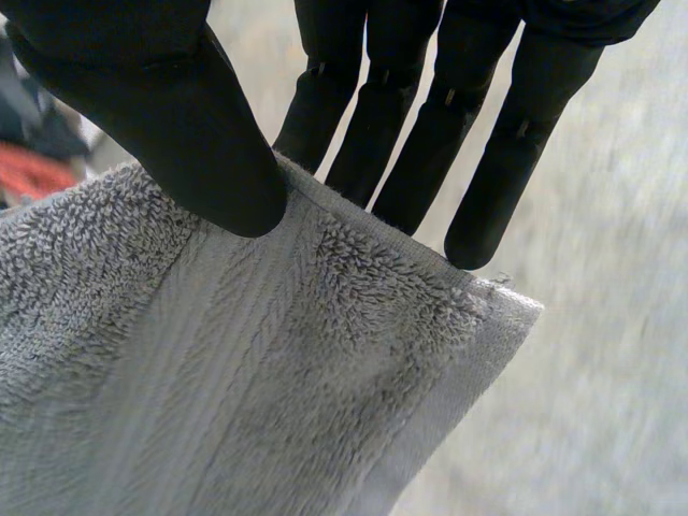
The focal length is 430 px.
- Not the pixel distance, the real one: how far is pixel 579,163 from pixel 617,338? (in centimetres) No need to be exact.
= 25
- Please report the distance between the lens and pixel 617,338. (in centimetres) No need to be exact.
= 59
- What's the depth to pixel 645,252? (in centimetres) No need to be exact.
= 58
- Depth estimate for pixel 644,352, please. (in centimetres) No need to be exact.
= 58
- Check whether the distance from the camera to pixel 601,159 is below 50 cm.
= Nope.
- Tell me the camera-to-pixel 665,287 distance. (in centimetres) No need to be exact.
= 57
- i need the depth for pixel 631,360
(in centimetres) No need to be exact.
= 59
